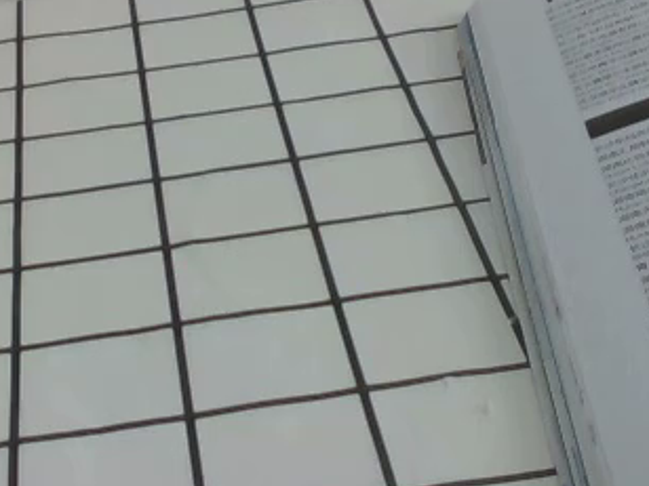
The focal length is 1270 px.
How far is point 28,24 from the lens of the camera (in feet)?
1.91

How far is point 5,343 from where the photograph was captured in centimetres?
39.9

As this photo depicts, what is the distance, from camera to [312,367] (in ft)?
1.26

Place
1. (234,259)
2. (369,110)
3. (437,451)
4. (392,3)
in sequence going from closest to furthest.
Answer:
(437,451), (234,259), (369,110), (392,3)

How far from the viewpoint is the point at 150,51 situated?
555mm

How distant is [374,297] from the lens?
0.41 m

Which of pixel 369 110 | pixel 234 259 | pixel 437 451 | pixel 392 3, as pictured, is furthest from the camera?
pixel 392 3

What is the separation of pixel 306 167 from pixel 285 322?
90 mm

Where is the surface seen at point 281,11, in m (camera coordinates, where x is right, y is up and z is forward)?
(-0.020, 0.103, 0.577)

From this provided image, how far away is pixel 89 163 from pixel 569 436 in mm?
221

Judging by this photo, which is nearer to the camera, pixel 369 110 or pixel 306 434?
pixel 306 434

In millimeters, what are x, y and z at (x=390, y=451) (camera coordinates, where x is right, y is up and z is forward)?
(19, -58, 353)

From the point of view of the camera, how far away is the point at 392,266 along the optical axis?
422 mm

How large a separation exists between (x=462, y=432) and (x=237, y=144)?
0.18 meters

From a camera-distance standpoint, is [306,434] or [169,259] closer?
[306,434]

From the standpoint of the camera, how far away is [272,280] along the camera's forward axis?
419mm

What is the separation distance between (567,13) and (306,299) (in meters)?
0.17

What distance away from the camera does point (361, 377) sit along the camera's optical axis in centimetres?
37.8

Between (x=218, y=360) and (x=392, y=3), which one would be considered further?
(x=392, y=3)

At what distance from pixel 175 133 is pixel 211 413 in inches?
6.35

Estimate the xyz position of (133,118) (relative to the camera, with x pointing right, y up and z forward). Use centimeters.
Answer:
(-7.6, 5.0, 50.9)

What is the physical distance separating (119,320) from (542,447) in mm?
141

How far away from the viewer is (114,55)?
0.55 metres
